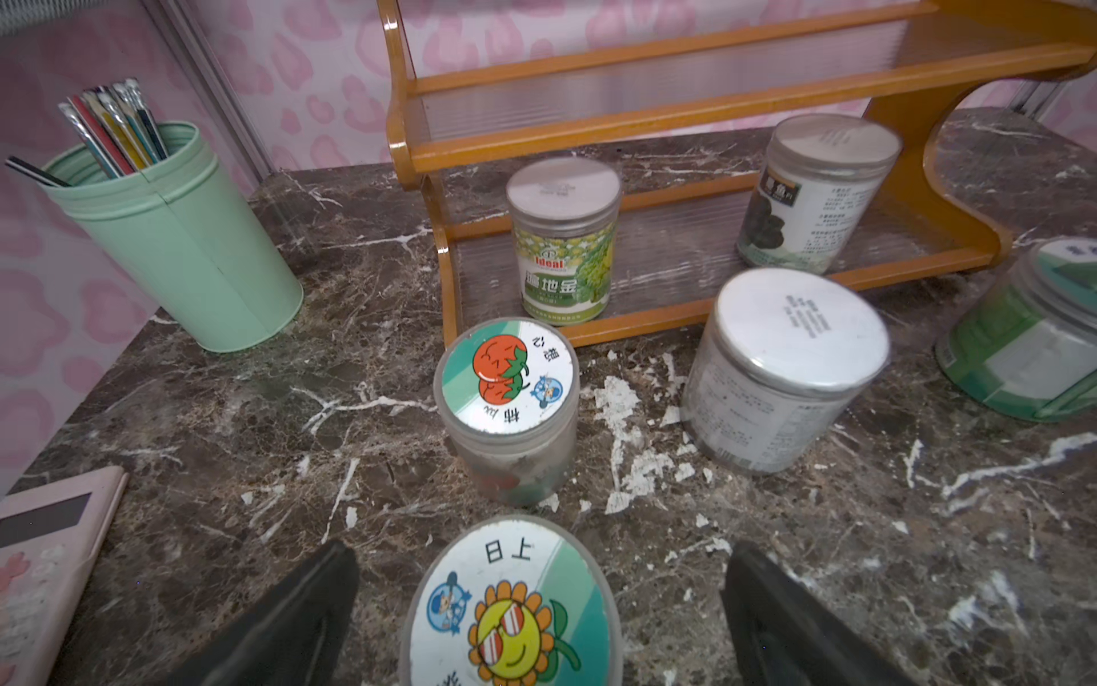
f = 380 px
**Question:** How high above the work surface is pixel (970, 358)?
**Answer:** 2.3cm

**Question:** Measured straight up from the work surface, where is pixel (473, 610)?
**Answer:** 8.9cm

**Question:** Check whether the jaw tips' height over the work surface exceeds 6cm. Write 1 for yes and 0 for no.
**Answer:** 1

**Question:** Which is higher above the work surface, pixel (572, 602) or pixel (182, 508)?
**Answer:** pixel (572, 602)

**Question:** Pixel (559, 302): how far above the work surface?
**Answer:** 4.2cm

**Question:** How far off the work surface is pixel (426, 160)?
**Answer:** 15.6cm

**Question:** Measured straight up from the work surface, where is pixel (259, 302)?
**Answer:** 3.2cm

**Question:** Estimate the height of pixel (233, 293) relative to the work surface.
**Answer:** 5.2cm

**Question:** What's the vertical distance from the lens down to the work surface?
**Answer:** 25.8cm

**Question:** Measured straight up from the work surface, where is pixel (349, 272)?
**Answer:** 0.0cm

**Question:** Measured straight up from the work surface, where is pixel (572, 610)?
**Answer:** 9.0cm

